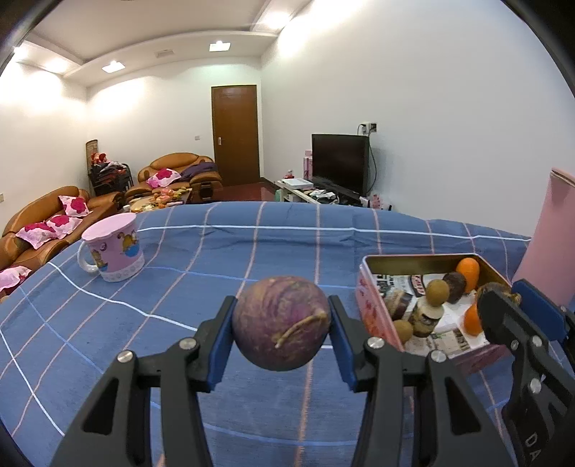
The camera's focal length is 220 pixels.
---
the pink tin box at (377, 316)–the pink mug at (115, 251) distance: 0.34 m
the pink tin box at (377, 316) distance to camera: 0.17 m
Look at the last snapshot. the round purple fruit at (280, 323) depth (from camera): 0.08 m
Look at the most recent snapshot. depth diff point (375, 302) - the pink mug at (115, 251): -0.07 m
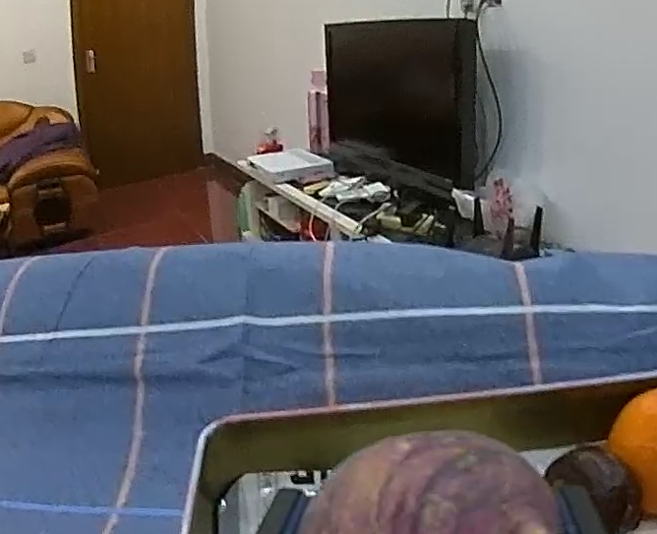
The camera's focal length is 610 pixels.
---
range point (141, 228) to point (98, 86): 1.36 m
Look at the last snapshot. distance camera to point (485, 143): 1.59 m
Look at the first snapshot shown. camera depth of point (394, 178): 1.33 m
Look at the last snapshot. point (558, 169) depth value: 1.38 m
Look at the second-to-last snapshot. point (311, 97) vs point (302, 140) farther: Point (302, 140)
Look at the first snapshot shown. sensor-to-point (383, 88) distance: 1.14 m
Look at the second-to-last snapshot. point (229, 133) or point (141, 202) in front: Point (141, 202)
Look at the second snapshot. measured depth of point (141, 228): 3.32 m
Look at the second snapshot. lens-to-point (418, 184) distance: 1.62 m
